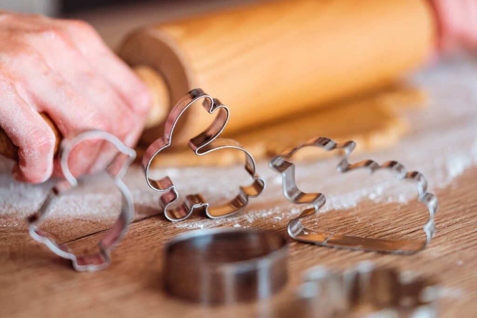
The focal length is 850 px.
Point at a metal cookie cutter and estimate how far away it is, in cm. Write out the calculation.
Location: (321, 201)
Opposite edges: (269, 165), (434, 226)
Size in the image = sqrt((434 - 269)**2 + (226 - 165)**2) = 176 px
Physical size ~ 7.5 cm
Distance = focal length * physical size / size in the image = 850 * 7.5 / 176 = 36.2 cm
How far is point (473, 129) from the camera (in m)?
0.527
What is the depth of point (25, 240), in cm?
36.7
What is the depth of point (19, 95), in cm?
38.5
